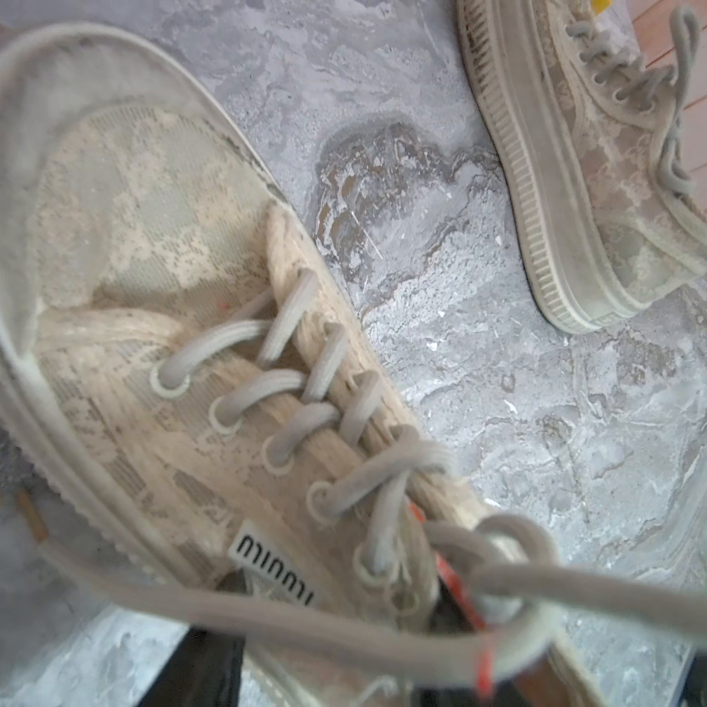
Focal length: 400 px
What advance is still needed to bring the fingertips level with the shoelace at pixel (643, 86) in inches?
About 7.3 in.
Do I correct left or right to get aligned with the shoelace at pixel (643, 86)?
Right.
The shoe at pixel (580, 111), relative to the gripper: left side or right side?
Right.
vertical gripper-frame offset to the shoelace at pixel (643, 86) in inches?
Up: 4.5 in.
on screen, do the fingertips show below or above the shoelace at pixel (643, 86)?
Below.
